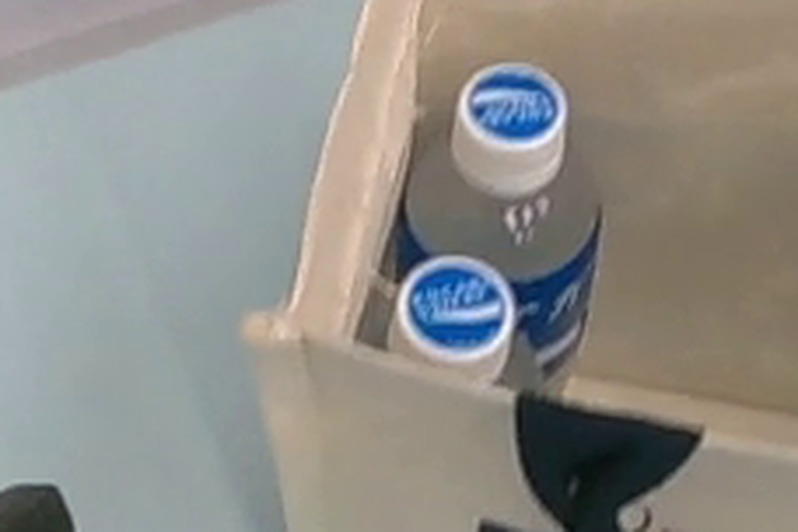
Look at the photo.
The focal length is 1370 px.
Input: Which one is deeper in the image, the cap at pixel (509,138) or the dark handle at pixel (586,460)?
Output: The cap
Input: narrower than 7.5 cm, the cap at pixel (509,138)? True or false?
Output: True
